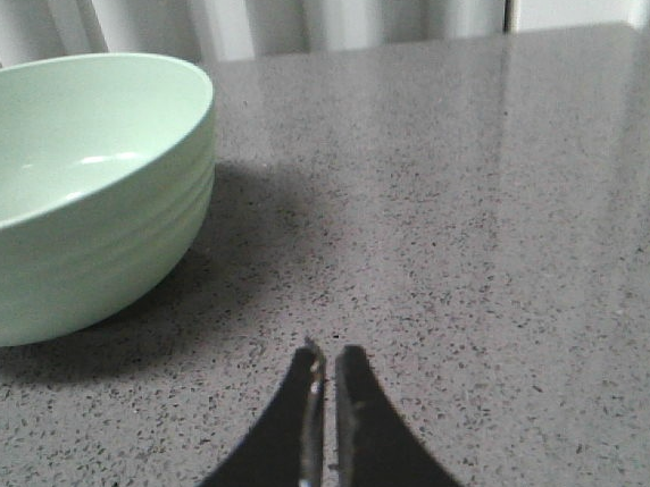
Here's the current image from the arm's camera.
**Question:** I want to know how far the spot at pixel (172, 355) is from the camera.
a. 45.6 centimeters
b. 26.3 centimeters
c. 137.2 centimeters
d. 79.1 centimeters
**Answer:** b

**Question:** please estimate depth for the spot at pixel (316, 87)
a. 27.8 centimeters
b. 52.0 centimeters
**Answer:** b

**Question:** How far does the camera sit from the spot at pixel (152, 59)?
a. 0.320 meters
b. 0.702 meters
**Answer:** a

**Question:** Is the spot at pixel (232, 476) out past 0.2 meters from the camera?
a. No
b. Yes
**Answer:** a

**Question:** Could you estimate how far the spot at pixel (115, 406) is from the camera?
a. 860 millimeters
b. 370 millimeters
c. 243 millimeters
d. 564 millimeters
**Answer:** c

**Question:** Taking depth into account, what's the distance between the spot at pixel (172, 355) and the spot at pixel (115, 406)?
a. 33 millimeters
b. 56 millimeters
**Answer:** a

